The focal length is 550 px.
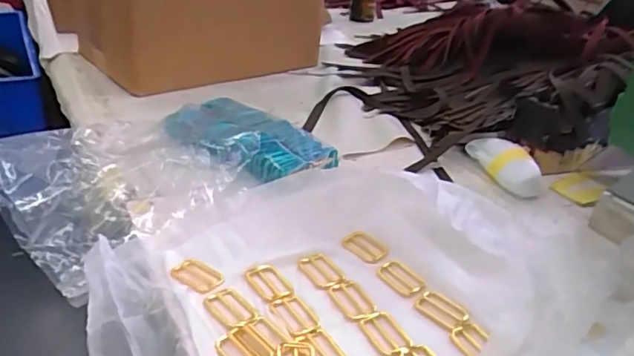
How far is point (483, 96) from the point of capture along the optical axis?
2.844 ft

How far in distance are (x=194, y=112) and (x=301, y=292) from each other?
337mm

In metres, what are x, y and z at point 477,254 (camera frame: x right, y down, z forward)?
(0.153, 0.073, 0.518)

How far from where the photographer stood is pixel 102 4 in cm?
99.9

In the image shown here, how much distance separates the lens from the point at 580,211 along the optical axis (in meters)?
0.658

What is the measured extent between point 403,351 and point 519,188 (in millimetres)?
313

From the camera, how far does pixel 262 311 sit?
465 millimetres

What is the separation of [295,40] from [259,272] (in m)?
0.781

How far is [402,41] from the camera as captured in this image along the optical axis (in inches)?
43.21

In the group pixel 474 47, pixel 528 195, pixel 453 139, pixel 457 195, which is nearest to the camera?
pixel 457 195

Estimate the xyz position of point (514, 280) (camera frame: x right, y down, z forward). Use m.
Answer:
(0.181, 0.094, 0.501)

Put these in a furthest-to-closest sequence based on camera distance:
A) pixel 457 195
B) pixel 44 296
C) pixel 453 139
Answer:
pixel 44 296 → pixel 453 139 → pixel 457 195

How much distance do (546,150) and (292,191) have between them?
357 millimetres

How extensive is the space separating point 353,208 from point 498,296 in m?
0.165

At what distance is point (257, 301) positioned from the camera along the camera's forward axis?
473 mm

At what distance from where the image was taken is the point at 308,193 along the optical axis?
56.1 cm

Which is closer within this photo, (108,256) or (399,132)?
(108,256)

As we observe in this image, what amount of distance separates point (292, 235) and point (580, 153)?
429 mm

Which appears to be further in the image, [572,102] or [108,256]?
[572,102]

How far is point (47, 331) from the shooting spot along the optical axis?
1.665 metres

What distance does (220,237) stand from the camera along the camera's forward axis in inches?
20.74

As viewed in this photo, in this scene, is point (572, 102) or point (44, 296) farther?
point (44, 296)

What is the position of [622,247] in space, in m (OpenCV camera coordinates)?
(0.284, 0.065, 0.507)
